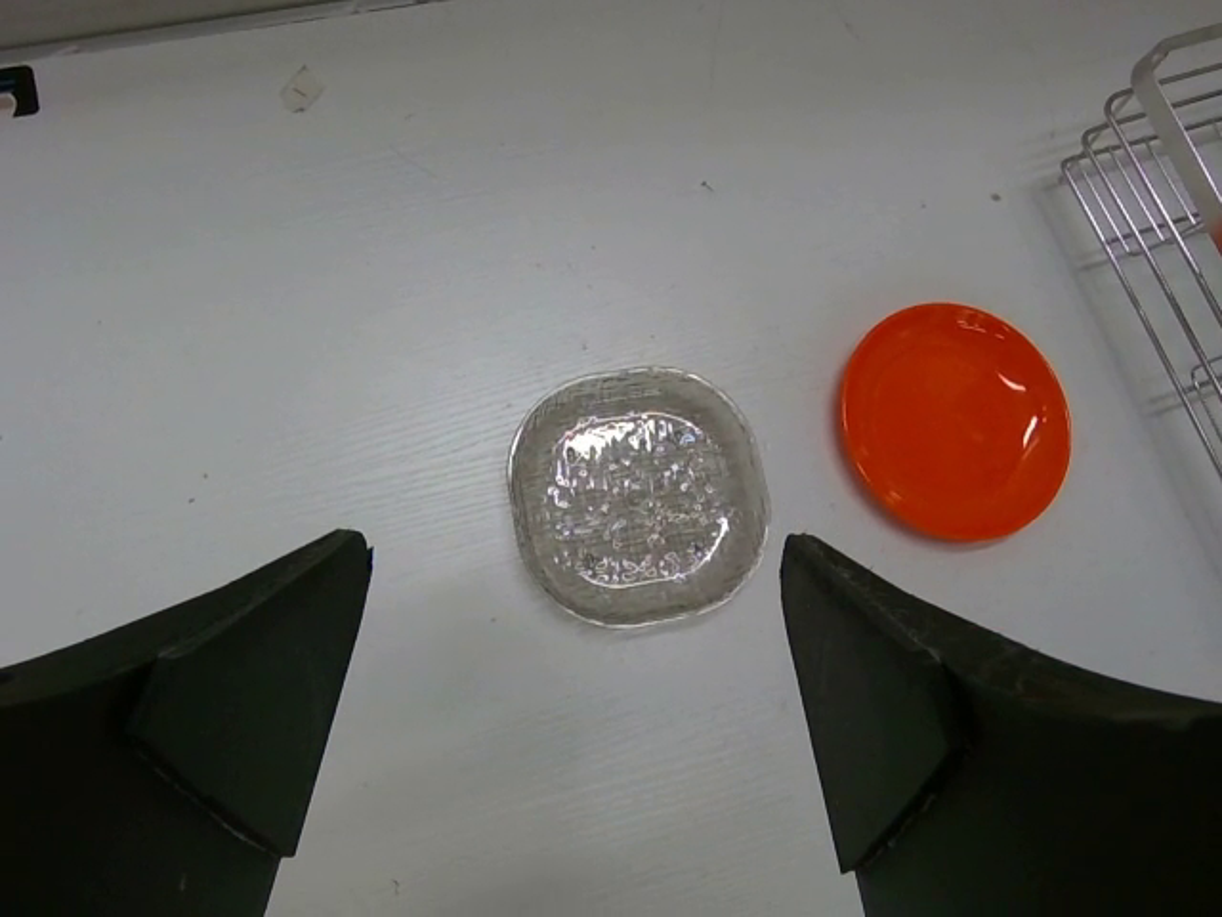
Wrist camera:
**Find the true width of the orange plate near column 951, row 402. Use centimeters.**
I'd say 15.1 centimeters.

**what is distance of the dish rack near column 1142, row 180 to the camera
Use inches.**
Somewhere near 19.2 inches.

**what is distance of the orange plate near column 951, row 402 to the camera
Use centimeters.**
That's 47.1 centimeters.

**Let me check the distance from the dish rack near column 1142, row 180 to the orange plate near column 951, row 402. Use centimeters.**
roughly 20.1 centimeters

